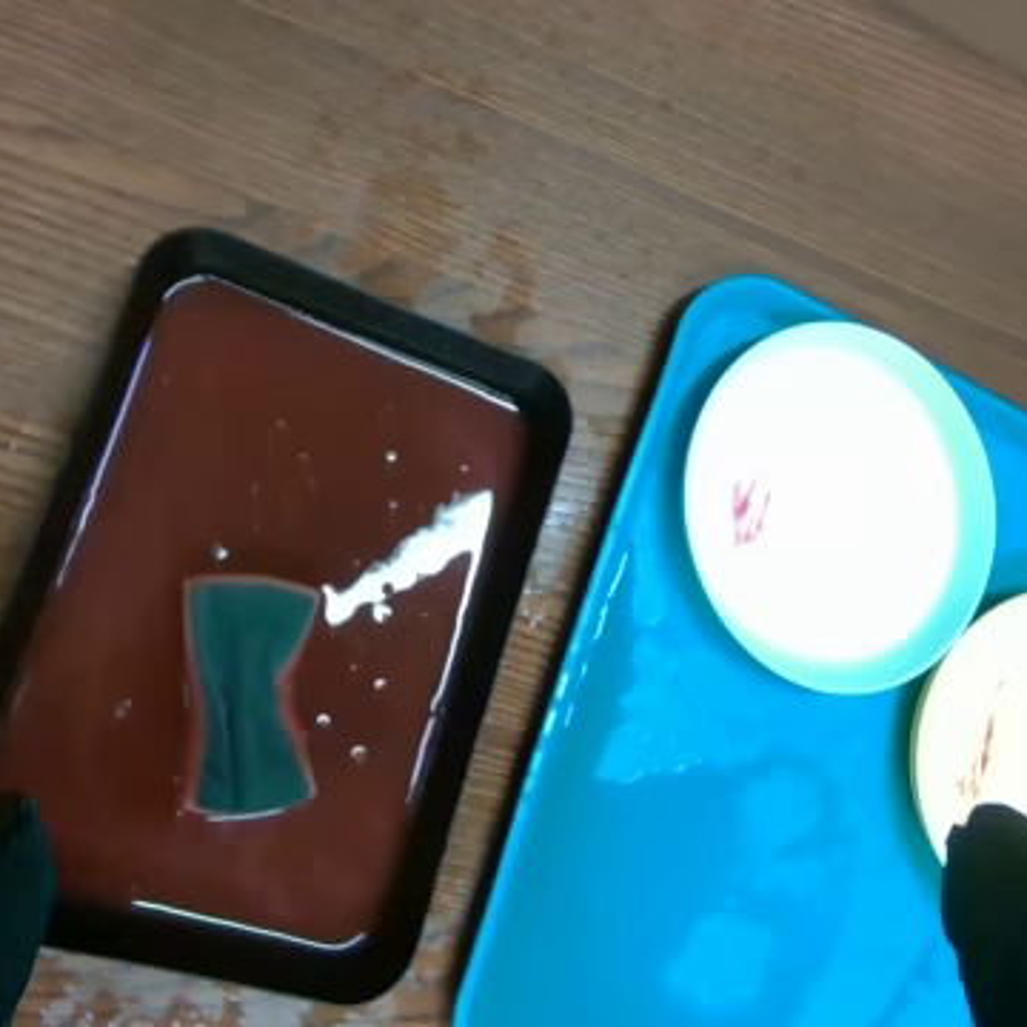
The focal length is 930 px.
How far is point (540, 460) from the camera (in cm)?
41.9
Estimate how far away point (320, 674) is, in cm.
39.5
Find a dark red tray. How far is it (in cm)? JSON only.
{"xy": [98, 543], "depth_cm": 37.1}
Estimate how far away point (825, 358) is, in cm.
47.5
